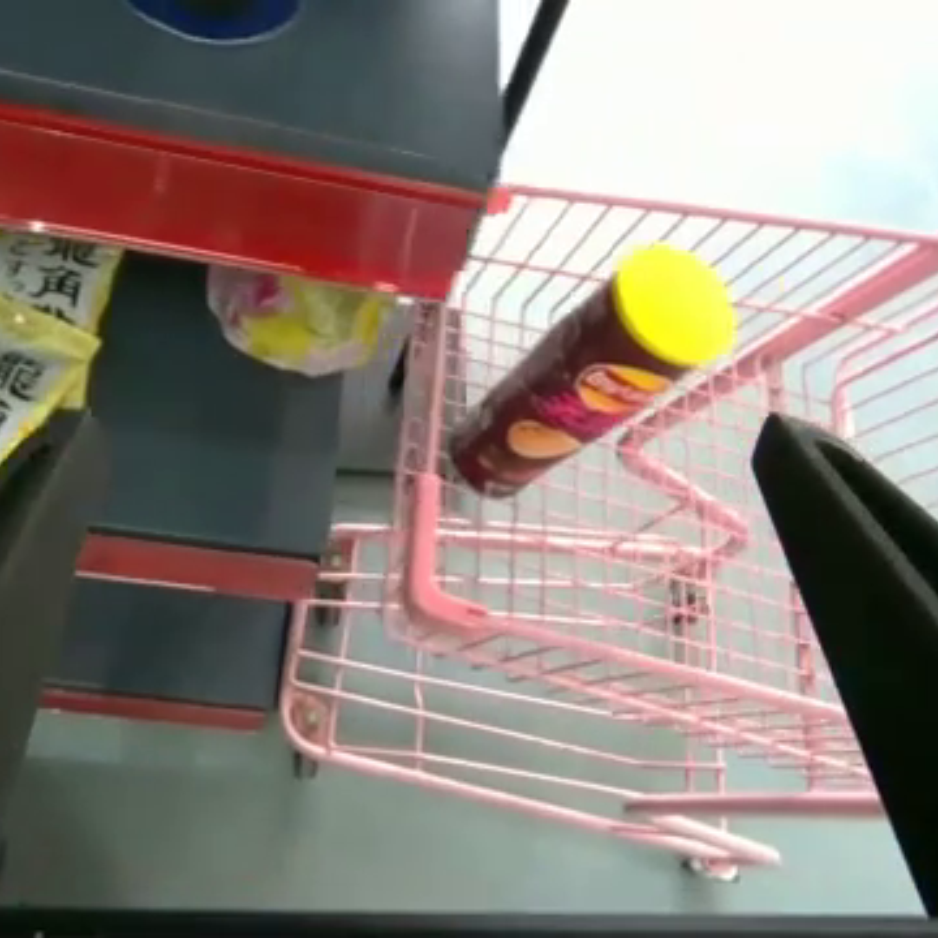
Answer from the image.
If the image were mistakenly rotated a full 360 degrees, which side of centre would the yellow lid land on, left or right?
Right

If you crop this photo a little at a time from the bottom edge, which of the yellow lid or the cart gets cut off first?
The cart

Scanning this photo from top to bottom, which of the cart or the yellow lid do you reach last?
The cart

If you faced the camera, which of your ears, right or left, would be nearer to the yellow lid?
Left

